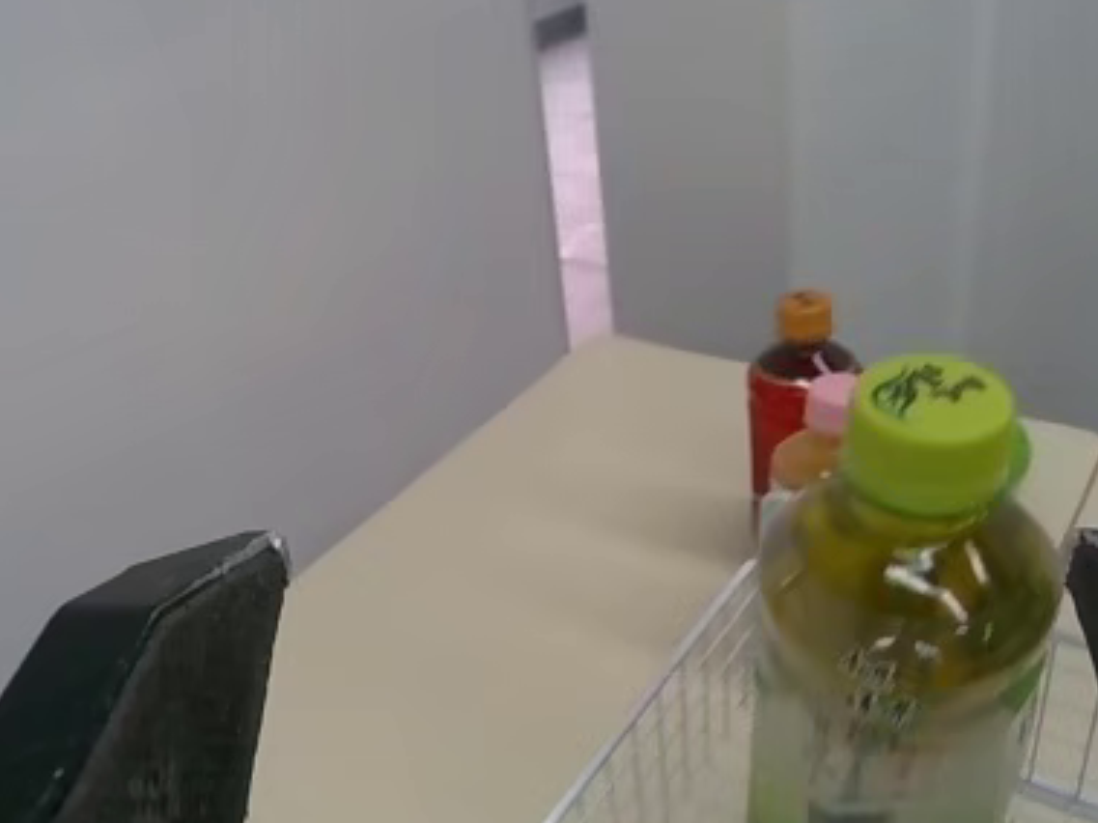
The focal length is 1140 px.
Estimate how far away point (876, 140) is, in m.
0.89
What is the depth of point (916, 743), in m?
0.21
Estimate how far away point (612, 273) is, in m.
1.01
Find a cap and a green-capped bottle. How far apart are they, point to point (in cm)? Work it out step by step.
Cap: at (928, 453), depth ~ 19.1 cm
Green-capped bottle: at (908, 583), depth ~ 20.0 cm
Difference across the image ~ 2.3 cm
Depth difference = 20.0 - 19.1 = 0.9 cm
Distance = sqrt(difference across the image**2 + depth difference**2) = sqrt(2.3**2 + 0.9**2) = 2.5 cm
